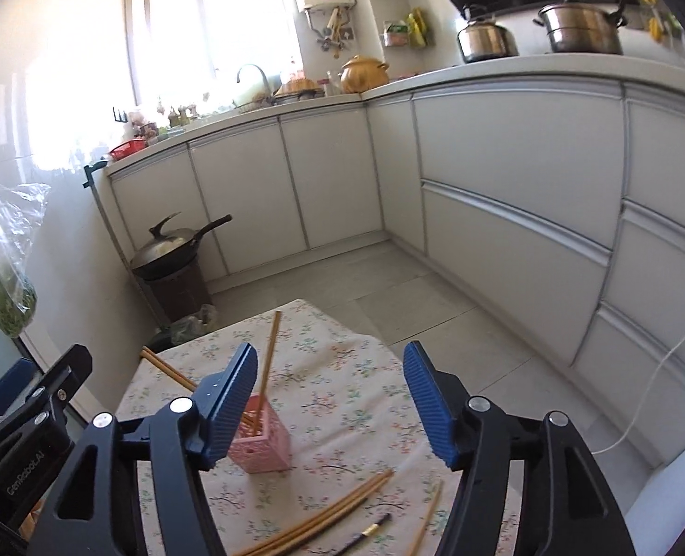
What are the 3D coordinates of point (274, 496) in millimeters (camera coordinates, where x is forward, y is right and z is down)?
(302, -89, 298)

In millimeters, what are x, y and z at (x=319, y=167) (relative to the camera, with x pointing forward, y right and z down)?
(1247, -104, -504)

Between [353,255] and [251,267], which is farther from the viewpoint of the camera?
[353,255]

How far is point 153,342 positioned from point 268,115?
41.18 inches

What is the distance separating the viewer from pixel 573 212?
45.4 centimetres

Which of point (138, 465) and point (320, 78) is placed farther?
point (320, 78)

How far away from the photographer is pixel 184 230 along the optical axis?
1.011m

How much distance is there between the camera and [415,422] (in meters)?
0.379

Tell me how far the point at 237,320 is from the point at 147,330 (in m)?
0.421

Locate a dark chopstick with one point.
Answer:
(350, 545)

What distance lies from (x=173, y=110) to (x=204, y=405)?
75.92 inches

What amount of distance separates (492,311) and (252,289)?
41.98 inches

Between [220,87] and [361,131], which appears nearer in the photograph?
[361,131]

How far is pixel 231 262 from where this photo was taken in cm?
131.1

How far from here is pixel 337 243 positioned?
4.807 feet

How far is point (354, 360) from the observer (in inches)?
20.34

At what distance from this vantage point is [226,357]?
55.7 cm

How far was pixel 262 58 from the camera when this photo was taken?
136.4 cm
